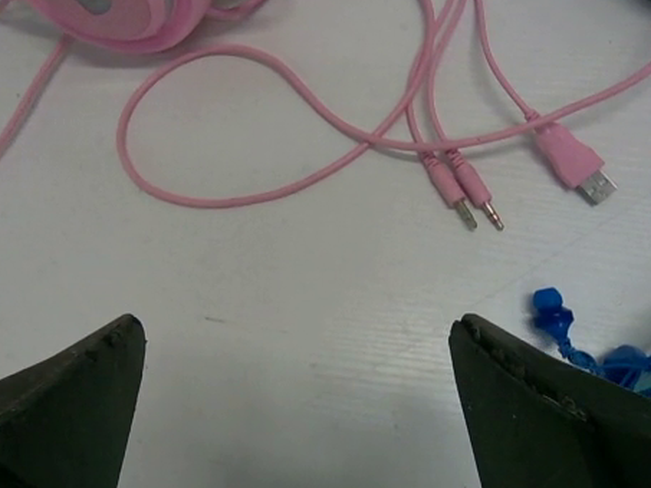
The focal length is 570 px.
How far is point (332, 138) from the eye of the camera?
28.4cm

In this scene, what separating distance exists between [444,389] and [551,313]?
0.179ft

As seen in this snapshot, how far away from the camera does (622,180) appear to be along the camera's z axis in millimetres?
259

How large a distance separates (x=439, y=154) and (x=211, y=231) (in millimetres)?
117

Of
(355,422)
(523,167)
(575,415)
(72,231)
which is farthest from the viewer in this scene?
(72,231)

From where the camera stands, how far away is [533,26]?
0.286m

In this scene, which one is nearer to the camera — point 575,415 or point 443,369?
point 575,415

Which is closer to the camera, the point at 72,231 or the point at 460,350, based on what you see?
the point at 460,350

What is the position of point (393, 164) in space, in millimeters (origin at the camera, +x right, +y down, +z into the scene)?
(33, -39, 276)

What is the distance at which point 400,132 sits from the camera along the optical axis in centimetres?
28.1

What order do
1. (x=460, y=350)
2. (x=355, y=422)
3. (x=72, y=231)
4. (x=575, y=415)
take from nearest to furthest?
(x=575, y=415)
(x=460, y=350)
(x=355, y=422)
(x=72, y=231)

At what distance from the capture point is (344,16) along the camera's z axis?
302 millimetres

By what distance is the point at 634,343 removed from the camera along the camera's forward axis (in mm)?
240

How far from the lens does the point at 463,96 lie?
0.921 ft

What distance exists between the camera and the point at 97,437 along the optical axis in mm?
111

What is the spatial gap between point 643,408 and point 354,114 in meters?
0.222

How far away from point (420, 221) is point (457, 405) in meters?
0.084

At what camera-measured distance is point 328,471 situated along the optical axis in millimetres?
241

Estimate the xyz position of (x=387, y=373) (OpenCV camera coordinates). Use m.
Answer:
(0.027, 0.057, 0.249)

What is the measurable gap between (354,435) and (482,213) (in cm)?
11.6

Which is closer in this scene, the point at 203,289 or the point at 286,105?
the point at 203,289

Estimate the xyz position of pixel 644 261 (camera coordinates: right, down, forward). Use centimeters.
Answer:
(13.8, 0.8, 24.8)

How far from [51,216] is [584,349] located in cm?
26.7
